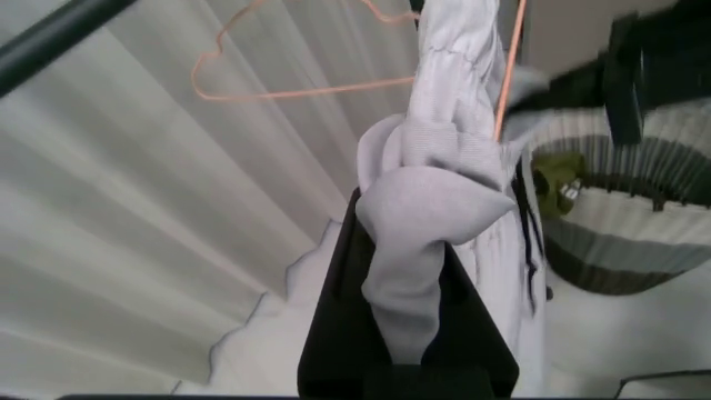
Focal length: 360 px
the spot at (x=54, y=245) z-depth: 0.9 m.
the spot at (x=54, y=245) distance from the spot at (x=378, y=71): 1.1 m.
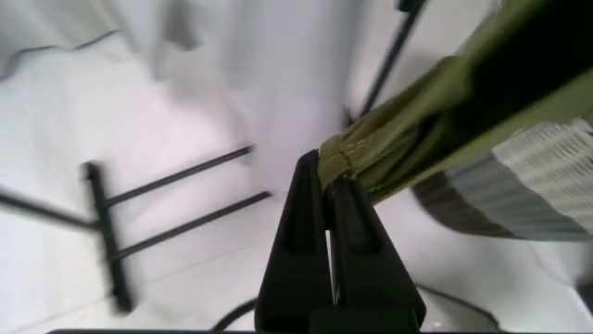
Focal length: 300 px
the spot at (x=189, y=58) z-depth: 1.0 m.
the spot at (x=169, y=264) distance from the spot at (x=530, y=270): 0.9 m.
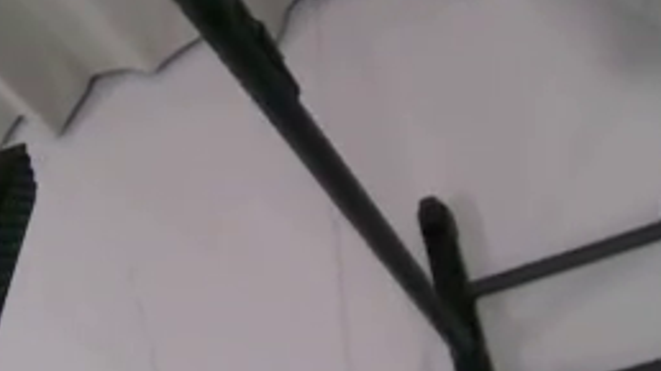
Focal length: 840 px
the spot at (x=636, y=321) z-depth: 0.9 m.
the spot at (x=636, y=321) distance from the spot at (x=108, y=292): 0.7 m.
